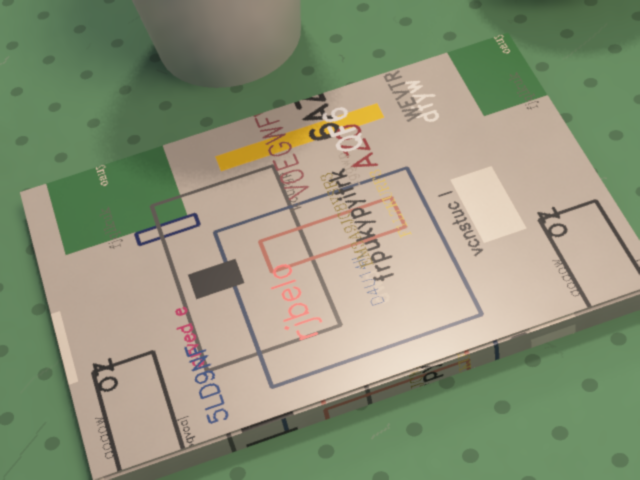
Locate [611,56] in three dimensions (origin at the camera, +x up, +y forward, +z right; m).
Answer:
(0.067, 0.540, 0.106)

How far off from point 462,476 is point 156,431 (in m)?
0.094

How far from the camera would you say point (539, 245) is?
47.6 centimetres

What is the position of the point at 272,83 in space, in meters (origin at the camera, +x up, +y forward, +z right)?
(0.059, 0.555, -0.018)

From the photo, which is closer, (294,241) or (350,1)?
(294,241)

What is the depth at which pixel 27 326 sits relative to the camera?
1.626 feet

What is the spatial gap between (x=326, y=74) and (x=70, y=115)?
0.322 ft

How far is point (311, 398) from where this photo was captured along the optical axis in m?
0.450

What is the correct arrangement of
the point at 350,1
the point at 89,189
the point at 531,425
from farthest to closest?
the point at 350,1, the point at 89,189, the point at 531,425

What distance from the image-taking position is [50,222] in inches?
20.15

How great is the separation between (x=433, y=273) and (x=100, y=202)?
12.2 centimetres

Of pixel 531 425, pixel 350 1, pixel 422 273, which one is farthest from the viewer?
pixel 350 1

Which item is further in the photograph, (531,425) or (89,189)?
(89,189)

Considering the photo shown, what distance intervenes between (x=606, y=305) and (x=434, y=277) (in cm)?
5.5

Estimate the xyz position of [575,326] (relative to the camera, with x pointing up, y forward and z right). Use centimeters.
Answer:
(-2.7, 46.1, 8.0)

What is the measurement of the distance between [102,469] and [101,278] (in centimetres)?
7.5

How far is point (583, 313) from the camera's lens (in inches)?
18.01

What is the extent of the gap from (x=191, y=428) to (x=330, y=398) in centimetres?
4.3

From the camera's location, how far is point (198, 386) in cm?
45.8

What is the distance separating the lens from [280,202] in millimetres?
503

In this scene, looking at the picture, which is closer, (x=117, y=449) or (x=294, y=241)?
(x=117, y=449)

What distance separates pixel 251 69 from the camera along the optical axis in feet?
1.809

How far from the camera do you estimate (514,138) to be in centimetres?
50.7
